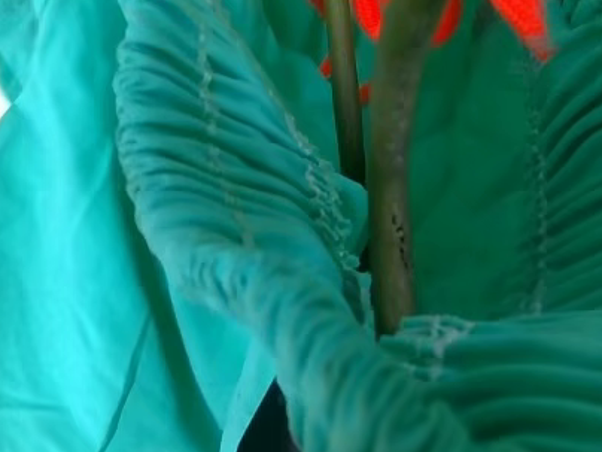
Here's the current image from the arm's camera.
Query: Answer this for the image: pixel (268, 449) closer to the camera than pixel (534, 139)? Return a boolean.
Result: true
Query: Less than 0.1 metres from the camera: is that where pixel (224, 170) is? Return a boolean.
Result: true
Query: Which is the far one, pixel (544, 287) or pixel (265, 405)?
Result: Pixel (544, 287), by depth.
